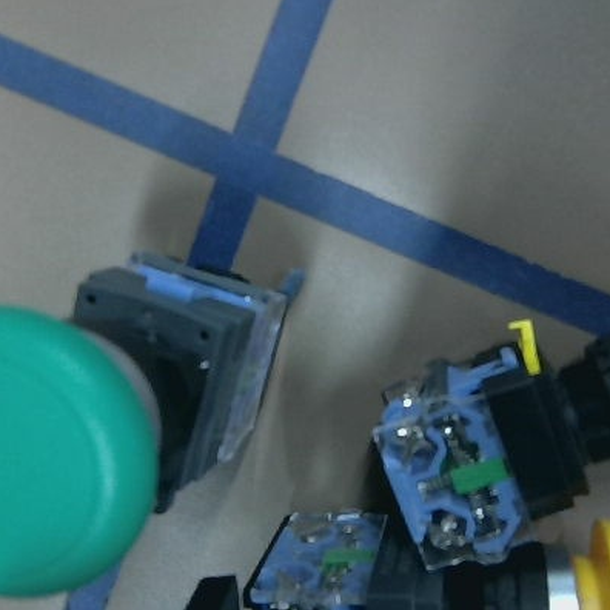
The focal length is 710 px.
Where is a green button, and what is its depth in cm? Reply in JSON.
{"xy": [30, 461], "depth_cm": 8.6}
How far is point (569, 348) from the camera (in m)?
0.166
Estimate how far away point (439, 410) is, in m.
0.141
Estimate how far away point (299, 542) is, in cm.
15.4
